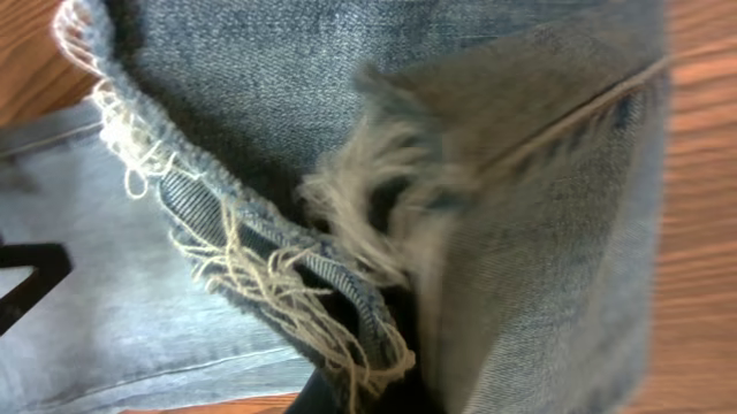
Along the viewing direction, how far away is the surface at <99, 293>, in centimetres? 28.1
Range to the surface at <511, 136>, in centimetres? 16.5
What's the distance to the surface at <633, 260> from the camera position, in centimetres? 17.6
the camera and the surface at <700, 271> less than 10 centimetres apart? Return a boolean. false
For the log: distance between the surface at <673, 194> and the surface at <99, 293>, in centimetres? 36.2
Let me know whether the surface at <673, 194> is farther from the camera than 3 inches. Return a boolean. true
